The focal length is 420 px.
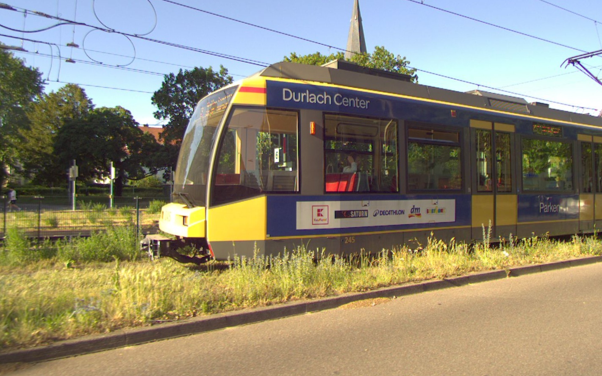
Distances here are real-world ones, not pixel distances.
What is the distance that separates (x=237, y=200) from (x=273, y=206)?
586mm

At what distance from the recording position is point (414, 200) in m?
7.74

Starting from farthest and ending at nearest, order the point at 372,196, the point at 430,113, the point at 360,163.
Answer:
the point at 360,163 → the point at 430,113 → the point at 372,196

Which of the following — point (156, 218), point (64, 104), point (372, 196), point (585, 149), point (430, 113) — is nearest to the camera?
point (156, 218)

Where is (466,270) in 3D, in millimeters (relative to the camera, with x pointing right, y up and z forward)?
(2587, -1248, 6708)

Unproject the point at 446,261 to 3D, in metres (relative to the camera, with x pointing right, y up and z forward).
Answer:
(2.35, -1.14, 6.90)

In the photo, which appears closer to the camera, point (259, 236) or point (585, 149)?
point (259, 236)

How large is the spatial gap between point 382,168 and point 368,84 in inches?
57.6

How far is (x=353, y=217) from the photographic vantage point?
693 cm

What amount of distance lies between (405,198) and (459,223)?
61.3 inches

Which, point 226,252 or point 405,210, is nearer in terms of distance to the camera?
point 226,252

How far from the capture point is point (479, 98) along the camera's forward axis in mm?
9239

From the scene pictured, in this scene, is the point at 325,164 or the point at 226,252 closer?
the point at 226,252

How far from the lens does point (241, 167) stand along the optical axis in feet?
20.1

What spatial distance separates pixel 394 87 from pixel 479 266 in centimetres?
335

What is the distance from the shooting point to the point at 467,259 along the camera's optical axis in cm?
743

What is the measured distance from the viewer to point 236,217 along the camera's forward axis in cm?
594

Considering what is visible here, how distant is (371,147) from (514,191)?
13.9 ft

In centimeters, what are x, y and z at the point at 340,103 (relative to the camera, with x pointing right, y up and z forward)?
(64, 132, 681)

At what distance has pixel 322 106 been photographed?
6.66 meters

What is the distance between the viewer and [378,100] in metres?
7.28

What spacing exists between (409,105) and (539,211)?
462 cm

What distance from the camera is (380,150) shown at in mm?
7239
